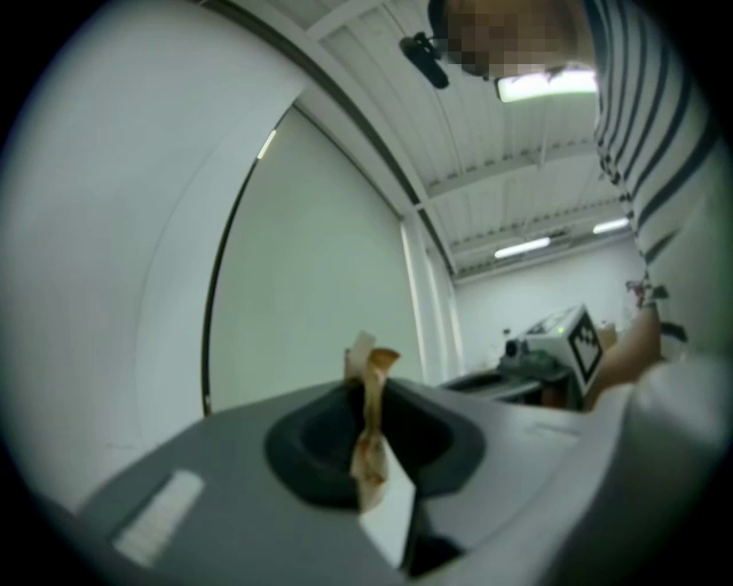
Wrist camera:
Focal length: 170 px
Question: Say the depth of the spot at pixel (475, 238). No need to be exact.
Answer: about 2.88 m

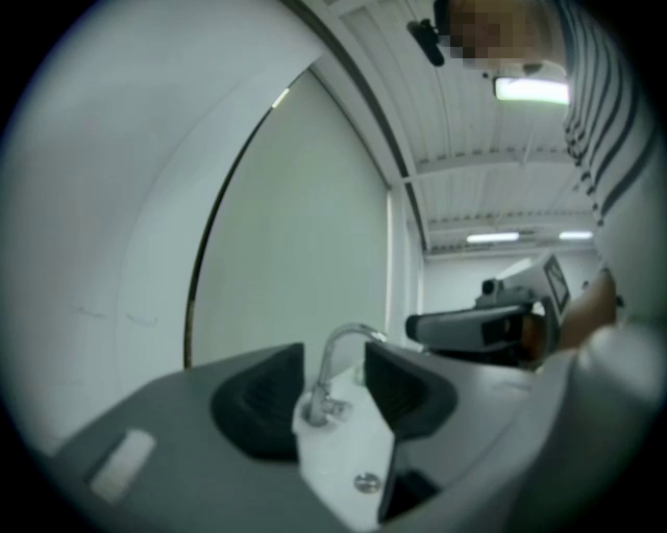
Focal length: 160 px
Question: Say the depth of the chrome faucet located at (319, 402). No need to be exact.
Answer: about 0.28 m

